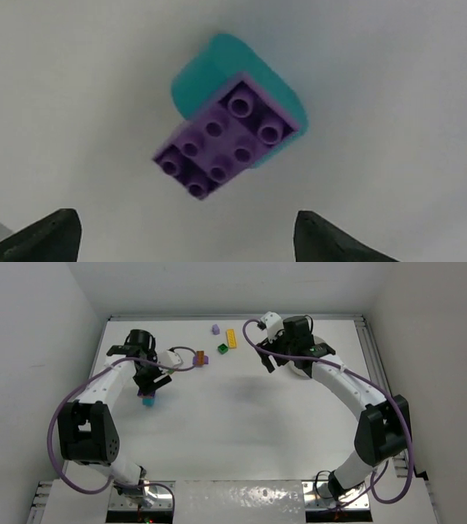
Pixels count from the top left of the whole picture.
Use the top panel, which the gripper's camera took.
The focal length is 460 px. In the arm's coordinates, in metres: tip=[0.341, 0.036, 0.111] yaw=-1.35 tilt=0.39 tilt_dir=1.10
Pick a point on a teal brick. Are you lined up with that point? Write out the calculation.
Teal brick: at (222, 71)
Spot straight below the gripper: (225, 139)
Error right in the picture ≈ -0.008 m
Error up in the picture ≈ 0.020 m
Picture right, in the arm's axes = (cos(yaw), sin(yaw)) = (cos(-1.35), sin(-1.35)) = (0.219, -0.976)
Picture up, in the arm's axes = (-sin(yaw), cos(yaw)) = (0.976, 0.219)
Move = error right × picture right + error up × picture up = -0.008 × (0.219, -0.976) + 0.020 × (0.976, 0.219) = (0.018, 0.012) m
Goal = tip + move = (0.341, 0.036) + (0.018, 0.012) = (0.359, 0.048) m
Length of the move = √(0.018² + 0.012²) = 0.022 m
Lined up (within 0.02 m)? 0.022 ≥ 0.02, so no
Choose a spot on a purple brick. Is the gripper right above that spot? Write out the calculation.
Purple brick: at (222, 144)
Spot straight below the gripper: (225, 139)
Error right in the picture ≈ -0.002 m
Error up in the picture ≈ -0.003 m
Picture right, in the arm's axes = (cos(yaw), sin(yaw)) = (cos(-1.35), sin(-1.35)) = (0.219, -0.976)
Picture up, in the arm's axes = (-sin(yaw), cos(yaw)) = (0.976, 0.219)
Move = error right × picture right + error up × picture up = -0.002 × (0.219, -0.976) + (-0.003) × (0.976, 0.219) = (-0.003, 0.001) m
Goal = tip + move = (0.341, 0.036) + (-0.003, 0.001) = (0.338, 0.037) m
Length of the move = √((-0.003)² + 0.001²) = 0.003 m
Lined up (within 0.02 m)? 0.003 < 0.02, so yes
